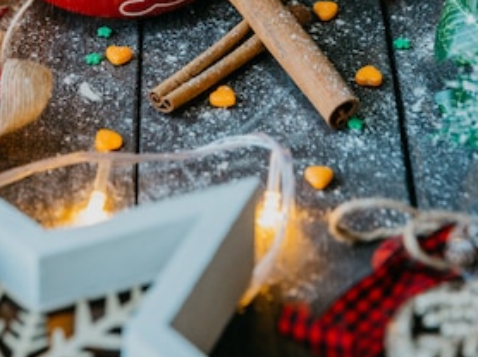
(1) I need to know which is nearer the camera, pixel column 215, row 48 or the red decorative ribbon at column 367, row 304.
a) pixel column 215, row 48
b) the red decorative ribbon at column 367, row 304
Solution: b
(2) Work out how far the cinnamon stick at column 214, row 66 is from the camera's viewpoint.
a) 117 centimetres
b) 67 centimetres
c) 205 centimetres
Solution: b
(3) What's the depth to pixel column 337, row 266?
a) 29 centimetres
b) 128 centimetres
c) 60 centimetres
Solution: c
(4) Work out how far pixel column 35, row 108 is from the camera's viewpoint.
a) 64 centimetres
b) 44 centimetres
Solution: a
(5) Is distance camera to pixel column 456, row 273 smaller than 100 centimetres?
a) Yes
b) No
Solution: a
